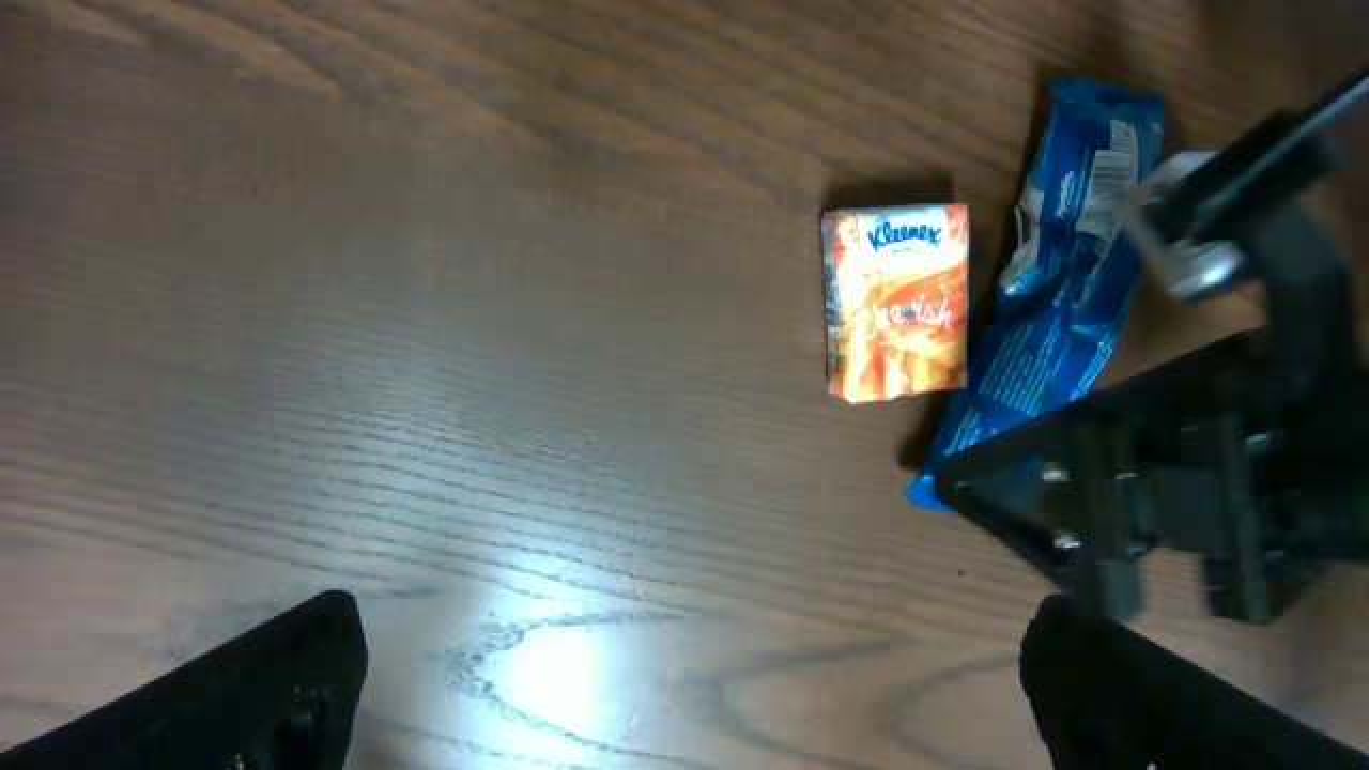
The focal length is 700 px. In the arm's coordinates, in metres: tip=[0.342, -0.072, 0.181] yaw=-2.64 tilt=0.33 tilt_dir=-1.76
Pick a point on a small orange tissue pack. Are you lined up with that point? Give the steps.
Small orange tissue pack: at (895, 249)
Going straight down, the gripper lands at: (583, 377)
Offset right in the picture ≈ 0.115 m
Offset up in the picture ≈ 0.052 m
Picture right, in the arm's axes = (cos(yaw), sin(yaw)) = (cos(-2.64), sin(-2.64)) = (-0.877, -0.481)
Picture up, in the arm's axes = (-sin(yaw), cos(yaw)) = (0.481, -0.877)
Move = offset right · picture right + offset up · picture up = 0.115 · (-0.877, -0.481) + 0.052 · (0.481, -0.877) = (-0.076, -0.101) m
Goal = tip + move = (0.342, -0.072) + (-0.076, -0.101) = (0.266, -0.173) m
Length of the move = √((-0.076)² + (-0.101)²) = 0.126 m
Lined up (within 0.02 m)? 0.126 ≥ 0.02, so no
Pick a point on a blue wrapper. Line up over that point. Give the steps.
Blue wrapper: at (1066, 281)
Going straight down, the gripper lands at: (583, 377)
Offset right in the picture ≈ 0.195 m
Offset up in the picture ≈ 0.039 m
Picture right, in the arm's axes = (cos(yaw), sin(yaw)) = (cos(-2.64), sin(-2.64)) = (-0.877, -0.481)
Picture up, in the arm's axes = (-sin(yaw), cos(yaw)) = (0.481, -0.877)
Move = offset right · picture right + offset up · picture up = 0.195 · (-0.877, -0.481) + 0.039 · (0.481, -0.877) = (-0.152, -0.128) m
Goal = tip + move = (0.342, -0.072) + (-0.152, -0.128) = (0.190, -0.200) m
Length of the move = √((-0.152)² + (-0.128)²) = 0.199 m
Lined up before the move (within 0.02 m)? 0.199 ≥ 0.02, so no
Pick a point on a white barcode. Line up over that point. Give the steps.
White barcode: at (1109, 180)
Going straight down, the gripper lands at: (583, 377)
Offset right in the picture ≈ 0.208 m
Offset up in the picture ≈ 0.079 m
Picture right, in the arm's axes = (cos(yaw), sin(yaw)) = (cos(-2.64), sin(-2.64)) = (-0.877, -0.481)
Picture up, in the arm's axes = (-sin(yaw), cos(yaw)) = (0.481, -0.877)
Move = offset right · picture right + offset up · picture up = 0.208 · (-0.877, -0.481) + 0.079 · (0.481, -0.877) = (-0.144, -0.169) m
Goal = tip + move = (0.342, -0.072) + (-0.144, -0.169) = (0.198, -0.241) m
Length of the move = √((-0.144)² + (-0.169)²) = 0.222 m
Lined up before the move (within 0.02 m)? 0.222 ≥ 0.02, so no
